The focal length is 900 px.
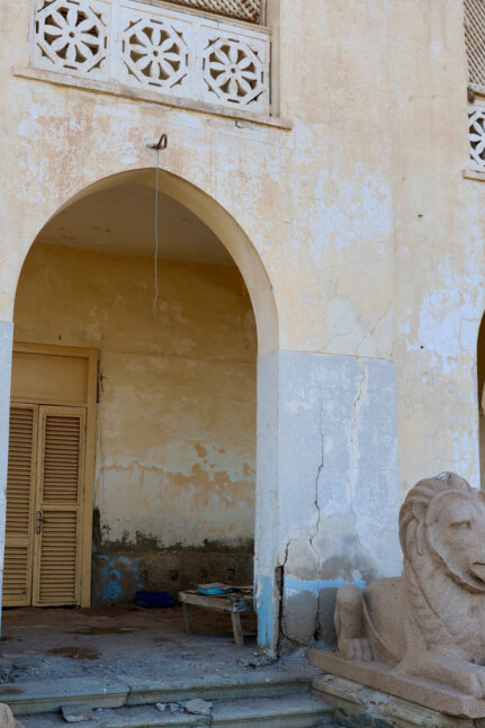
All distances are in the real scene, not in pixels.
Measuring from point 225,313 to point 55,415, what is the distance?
7.73ft

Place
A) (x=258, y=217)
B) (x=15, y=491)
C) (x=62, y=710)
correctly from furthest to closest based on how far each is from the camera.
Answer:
1. (x=15, y=491)
2. (x=258, y=217)
3. (x=62, y=710)

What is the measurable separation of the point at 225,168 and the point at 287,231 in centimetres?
69

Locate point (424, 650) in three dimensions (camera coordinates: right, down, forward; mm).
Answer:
(1052, 1660, 5388)

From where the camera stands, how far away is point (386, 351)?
726 cm

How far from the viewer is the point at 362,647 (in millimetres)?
6045

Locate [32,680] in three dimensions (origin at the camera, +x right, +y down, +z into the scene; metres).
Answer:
(-1.31, 1.96, 5.63)

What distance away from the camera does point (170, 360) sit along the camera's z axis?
10045 mm

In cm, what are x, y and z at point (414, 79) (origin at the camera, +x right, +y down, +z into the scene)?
(151, -251, 790)

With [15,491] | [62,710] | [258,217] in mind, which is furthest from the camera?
[15,491]

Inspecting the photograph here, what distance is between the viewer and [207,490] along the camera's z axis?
10080 millimetres

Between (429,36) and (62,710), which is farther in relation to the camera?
(429,36)

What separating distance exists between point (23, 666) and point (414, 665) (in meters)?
2.50

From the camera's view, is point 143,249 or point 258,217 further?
point 143,249

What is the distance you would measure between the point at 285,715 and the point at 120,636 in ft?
6.78

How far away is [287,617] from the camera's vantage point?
661 centimetres

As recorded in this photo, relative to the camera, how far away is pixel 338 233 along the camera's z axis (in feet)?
23.5

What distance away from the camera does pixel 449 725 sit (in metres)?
5.07

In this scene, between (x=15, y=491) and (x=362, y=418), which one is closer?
(x=362, y=418)

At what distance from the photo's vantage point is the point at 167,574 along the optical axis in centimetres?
968

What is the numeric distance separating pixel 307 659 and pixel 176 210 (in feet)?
14.1

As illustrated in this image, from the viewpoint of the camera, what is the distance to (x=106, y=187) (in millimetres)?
6611

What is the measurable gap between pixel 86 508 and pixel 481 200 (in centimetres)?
493
